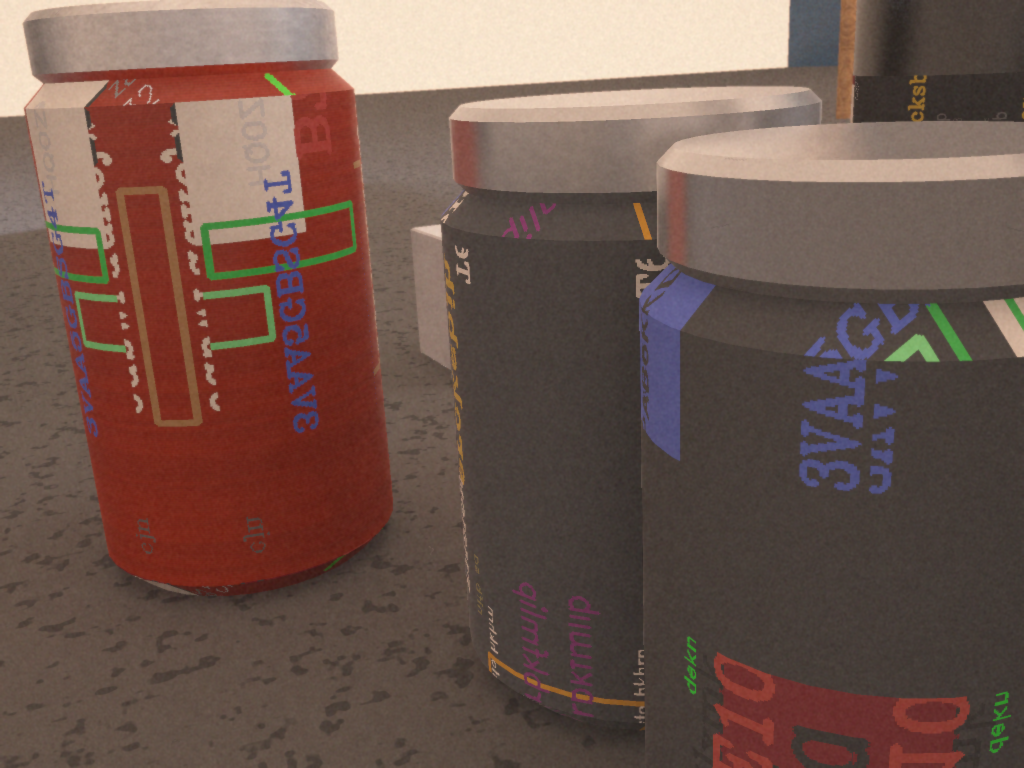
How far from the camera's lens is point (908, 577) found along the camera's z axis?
4.40 inches

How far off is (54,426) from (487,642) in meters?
0.245

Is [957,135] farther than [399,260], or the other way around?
[399,260]

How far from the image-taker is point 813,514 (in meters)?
0.113

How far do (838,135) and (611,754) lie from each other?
0.116 meters

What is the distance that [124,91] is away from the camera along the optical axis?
0.210 metres

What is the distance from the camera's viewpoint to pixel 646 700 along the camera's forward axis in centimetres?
15.1

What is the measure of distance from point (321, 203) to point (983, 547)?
0.538 ft

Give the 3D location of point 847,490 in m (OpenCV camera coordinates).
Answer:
(0.037, 0.012, 0.111)

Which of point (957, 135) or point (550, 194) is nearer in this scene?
point (957, 135)

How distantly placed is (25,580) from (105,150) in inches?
4.67

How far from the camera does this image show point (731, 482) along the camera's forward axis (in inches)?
4.67

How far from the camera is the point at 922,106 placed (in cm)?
24.0

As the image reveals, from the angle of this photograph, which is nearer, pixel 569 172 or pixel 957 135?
pixel 957 135

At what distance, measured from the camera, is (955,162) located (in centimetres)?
10.2

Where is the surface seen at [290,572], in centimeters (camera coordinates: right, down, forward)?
(-5.3, 4.5, 24.5)

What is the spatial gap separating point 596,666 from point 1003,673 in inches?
3.16

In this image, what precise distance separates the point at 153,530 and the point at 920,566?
18.3cm

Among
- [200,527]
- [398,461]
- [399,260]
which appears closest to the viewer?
[200,527]

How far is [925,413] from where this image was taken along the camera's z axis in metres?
0.106

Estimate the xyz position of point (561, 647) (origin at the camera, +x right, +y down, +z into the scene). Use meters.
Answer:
(0.009, 0.048, 0.185)

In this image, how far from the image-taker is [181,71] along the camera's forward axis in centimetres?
21.1

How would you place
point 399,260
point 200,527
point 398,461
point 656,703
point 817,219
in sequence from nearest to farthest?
point 817,219 < point 656,703 < point 200,527 < point 398,461 < point 399,260
